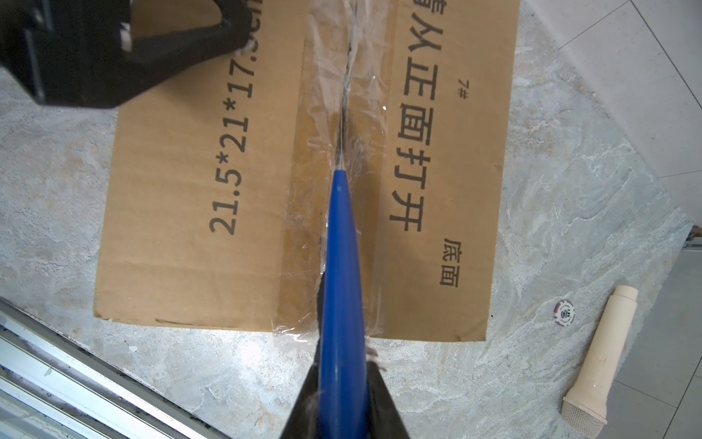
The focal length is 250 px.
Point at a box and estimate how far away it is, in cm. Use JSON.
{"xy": [182, 212], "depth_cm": 11.9}
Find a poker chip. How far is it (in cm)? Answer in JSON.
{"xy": [565, 312], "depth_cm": 40.4}
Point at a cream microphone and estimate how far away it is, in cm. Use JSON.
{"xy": [596, 353], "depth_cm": 39.6}
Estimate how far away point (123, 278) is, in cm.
11.5
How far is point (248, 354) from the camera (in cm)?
30.2
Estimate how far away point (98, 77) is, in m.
0.076
